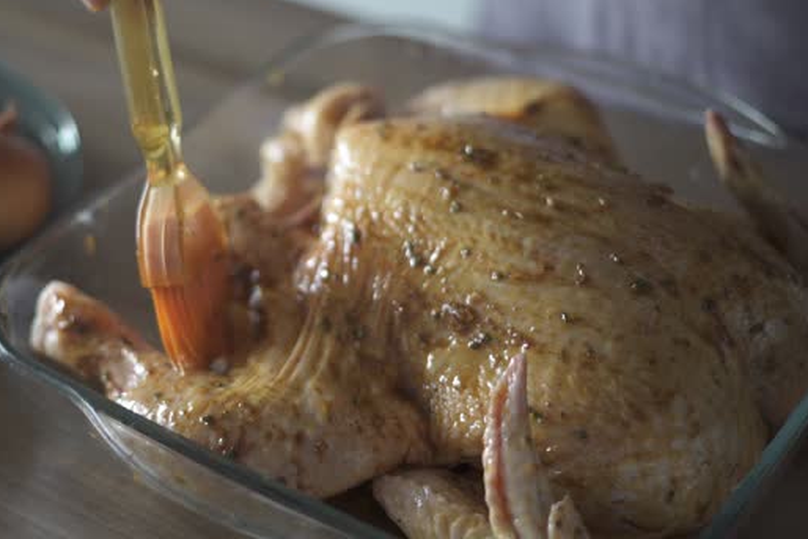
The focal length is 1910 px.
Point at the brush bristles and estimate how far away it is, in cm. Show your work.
Pixel: (184, 271)
Edge pixels: (173, 184), (198, 368)
Size in the image = √((198 - 173)² + (368 - 184)²) = 186 px
True size ≈ 6.3 cm
Distance = focal length · true size / size in the image = 1910 · 6.3 / 186 = 64.7 cm
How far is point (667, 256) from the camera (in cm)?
61.8
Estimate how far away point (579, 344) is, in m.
0.602
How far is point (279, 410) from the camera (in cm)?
61.8
